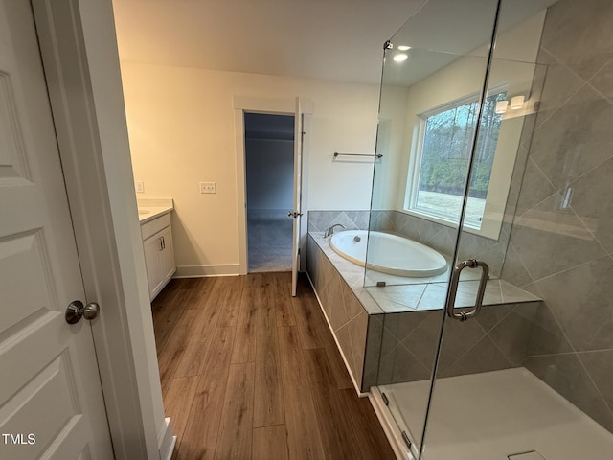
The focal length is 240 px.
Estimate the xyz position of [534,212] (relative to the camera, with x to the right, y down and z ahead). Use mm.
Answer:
(1569, -122, 1674)

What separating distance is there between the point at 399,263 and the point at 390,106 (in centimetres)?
165

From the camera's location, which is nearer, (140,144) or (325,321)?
(325,321)

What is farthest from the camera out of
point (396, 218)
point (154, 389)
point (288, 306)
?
point (396, 218)

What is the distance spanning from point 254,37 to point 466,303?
2541 millimetres

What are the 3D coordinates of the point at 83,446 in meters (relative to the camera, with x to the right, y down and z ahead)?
(-0.74, 0.72, 0.81)

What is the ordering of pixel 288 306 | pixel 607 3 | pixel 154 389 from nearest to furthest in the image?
pixel 154 389 < pixel 607 3 < pixel 288 306

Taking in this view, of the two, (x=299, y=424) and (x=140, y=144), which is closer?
(x=299, y=424)

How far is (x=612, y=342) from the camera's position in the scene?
1.32m

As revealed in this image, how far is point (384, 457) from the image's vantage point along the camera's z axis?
1180 mm

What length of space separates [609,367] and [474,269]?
0.77m

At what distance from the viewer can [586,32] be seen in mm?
1393

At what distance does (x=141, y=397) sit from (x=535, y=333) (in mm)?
2286

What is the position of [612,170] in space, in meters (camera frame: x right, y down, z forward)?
(1.64, -0.32, 1.30)

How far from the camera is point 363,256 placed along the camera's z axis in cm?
287

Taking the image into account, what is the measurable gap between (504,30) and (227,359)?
3.01m

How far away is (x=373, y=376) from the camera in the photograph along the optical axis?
1.50 meters

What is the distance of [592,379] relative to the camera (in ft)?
4.56

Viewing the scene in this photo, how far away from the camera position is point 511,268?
1.80 metres

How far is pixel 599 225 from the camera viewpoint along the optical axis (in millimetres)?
1362

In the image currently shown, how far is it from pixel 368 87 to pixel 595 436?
3.33 m

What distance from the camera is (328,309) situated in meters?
2.23
